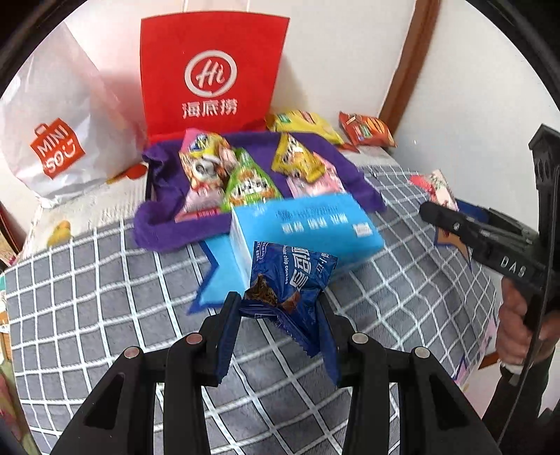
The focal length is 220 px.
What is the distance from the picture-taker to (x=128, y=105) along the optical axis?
0.856 ft

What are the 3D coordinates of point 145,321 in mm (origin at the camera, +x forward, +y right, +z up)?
(180, -134, -80)

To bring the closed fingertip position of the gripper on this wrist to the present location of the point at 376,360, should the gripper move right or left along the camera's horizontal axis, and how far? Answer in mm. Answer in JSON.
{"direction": "right", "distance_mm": 35}

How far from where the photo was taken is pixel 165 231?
209 millimetres

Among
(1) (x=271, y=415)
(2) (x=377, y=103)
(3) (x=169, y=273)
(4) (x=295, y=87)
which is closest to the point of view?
(1) (x=271, y=415)

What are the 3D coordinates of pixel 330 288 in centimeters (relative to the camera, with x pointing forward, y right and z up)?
(24.2, 6.3, -5.3)

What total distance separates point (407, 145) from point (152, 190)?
2.402 ft

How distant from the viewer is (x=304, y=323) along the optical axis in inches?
3.94

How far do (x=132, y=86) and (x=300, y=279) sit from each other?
1.550ft

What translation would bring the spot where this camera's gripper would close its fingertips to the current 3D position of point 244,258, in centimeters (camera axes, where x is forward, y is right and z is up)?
(7.4, -3.0, 2.0)

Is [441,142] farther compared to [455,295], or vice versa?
[441,142]

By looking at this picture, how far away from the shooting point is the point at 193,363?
62 mm

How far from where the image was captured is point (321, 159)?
1.169 ft

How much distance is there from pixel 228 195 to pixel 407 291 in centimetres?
27.2

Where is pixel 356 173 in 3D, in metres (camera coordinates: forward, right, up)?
(0.335, 0.136, 0.119)

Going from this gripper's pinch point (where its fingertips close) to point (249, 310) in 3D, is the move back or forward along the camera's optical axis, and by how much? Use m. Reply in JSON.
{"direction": "back", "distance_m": 0.020}

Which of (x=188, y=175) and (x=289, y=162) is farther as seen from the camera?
(x=289, y=162)

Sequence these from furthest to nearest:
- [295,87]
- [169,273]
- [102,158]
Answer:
1. [295,87]
2. [102,158]
3. [169,273]

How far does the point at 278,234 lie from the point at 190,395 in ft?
0.540

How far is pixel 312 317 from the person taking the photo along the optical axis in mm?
102

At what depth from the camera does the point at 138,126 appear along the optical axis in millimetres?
298

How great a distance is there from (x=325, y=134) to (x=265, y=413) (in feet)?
1.686

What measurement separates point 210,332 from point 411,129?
0.769 metres

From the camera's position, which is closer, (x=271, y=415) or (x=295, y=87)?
(x=271, y=415)

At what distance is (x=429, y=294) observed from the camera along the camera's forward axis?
0.837 feet

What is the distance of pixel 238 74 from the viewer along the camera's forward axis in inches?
10.53

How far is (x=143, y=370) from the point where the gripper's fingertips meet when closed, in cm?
8.9
